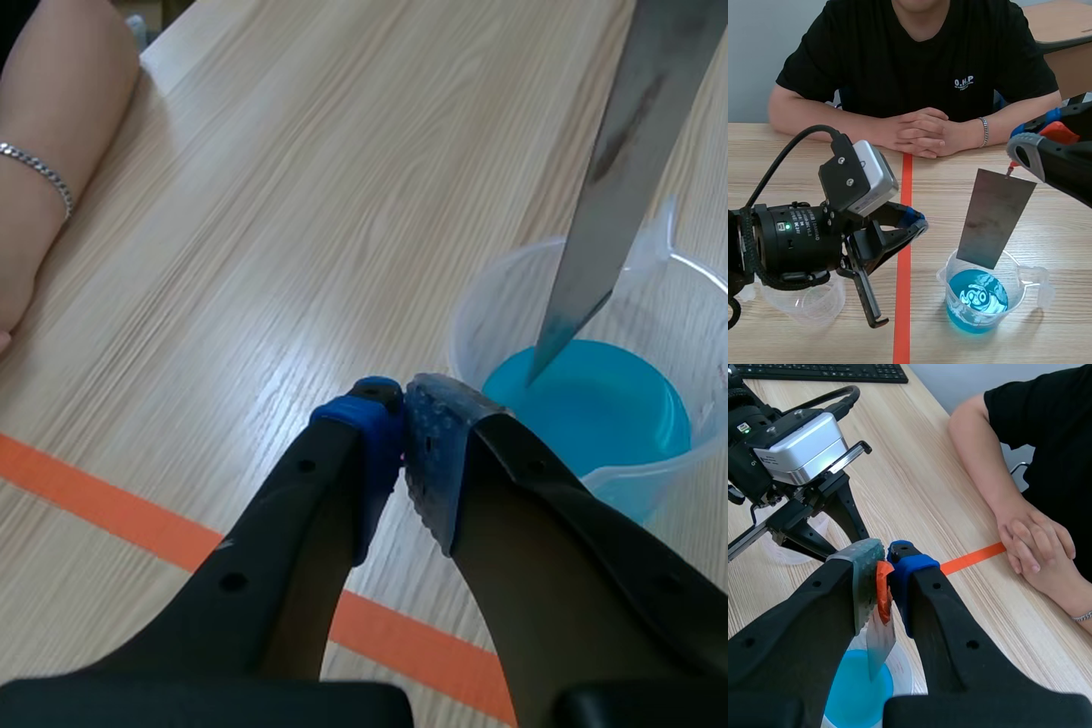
camera range to the point at (199, 288) (inches) = 14.0
viewer distance to the point at (217, 322) (inches) = 13.3
the point at (175, 577) depth estimate (inches) = 10.1
the point at (7, 213) z-depth (inches) = 14.6
the point at (45, 551) vs the point at (475, 348) nearer = point at (475, 348)
the point at (727, 48) range from camera (inches) = 15.6
d(the point at (727, 48), the point at (7, 213)) (inches) = 18.8
